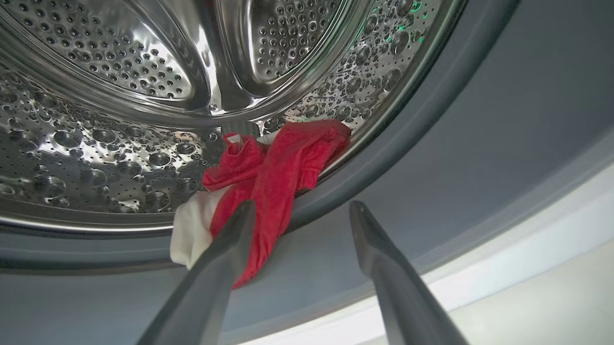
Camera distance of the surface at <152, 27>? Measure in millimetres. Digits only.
296
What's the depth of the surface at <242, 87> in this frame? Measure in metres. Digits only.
0.371
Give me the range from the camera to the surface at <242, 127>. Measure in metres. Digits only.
0.370
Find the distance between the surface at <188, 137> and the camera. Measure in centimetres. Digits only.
35.1
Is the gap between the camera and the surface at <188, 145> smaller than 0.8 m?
Yes.
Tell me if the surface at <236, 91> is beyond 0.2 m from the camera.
Yes.
